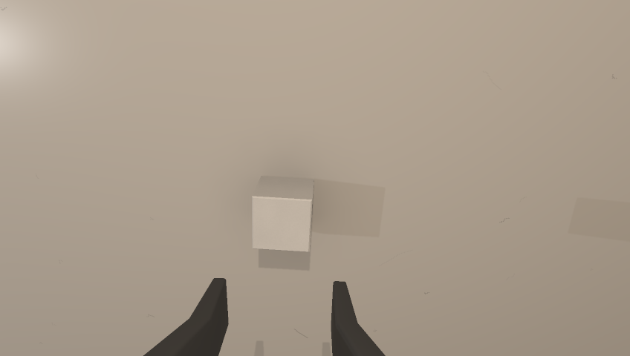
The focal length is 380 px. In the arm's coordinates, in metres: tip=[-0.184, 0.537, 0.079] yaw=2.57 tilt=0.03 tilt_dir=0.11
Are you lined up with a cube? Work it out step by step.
Cube: at (282, 213)
Going straight down, the gripper lands at: (301, 177)
Offset right in the picture ≈ -0.009 m
Offset up in the picture ≈ -0.010 m
Picture right, in the arm's axes = (cos(yaw), sin(yaw)) = (cos(2.57), sin(2.57)) = (-0.841, 0.541)
Picture up, in the arm's axes = (-sin(yaw), cos(yaw)) = (-0.541, -0.841)
Move = offset right × picture right + offset up × picture up = -0.009 × (-0.841, 0.541) + (-0.010) × (-0.541, -0.841) = (0.013, 0.004) m
Target = tip + move = (-0.184, 0.537) + (0.013, 0.004) = (-0.171, 0.541) m
Distance to move = √(0.013² + 0.004²) = 0.014 m
Lined up (within 0.02 m)? 0.014 < 0.02, so yes
